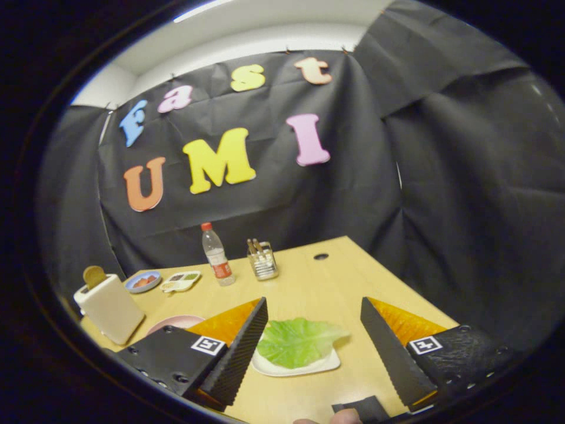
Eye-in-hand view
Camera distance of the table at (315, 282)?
476 mm
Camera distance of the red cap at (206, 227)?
556 mm
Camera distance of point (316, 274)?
524 mm
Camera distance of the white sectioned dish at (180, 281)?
621 mm
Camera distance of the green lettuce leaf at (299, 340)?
238 mm
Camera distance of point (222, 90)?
835 mm
